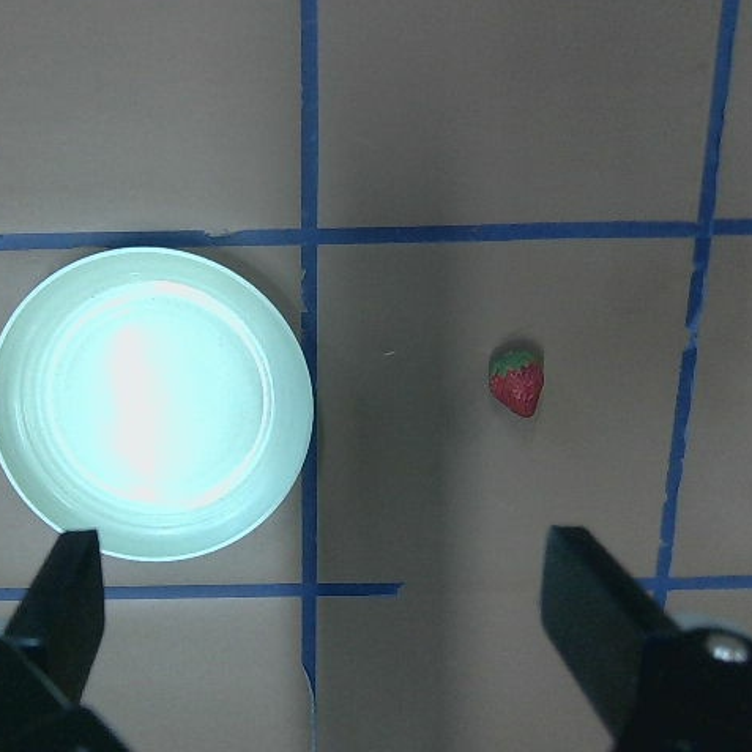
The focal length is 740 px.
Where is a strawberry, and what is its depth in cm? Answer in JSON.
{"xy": [516, 372], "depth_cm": 43.9}
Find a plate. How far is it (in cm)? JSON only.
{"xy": [148, 388], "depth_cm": 46.4}
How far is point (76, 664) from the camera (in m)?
0.126
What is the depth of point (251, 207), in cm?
44.4
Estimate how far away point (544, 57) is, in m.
0.423
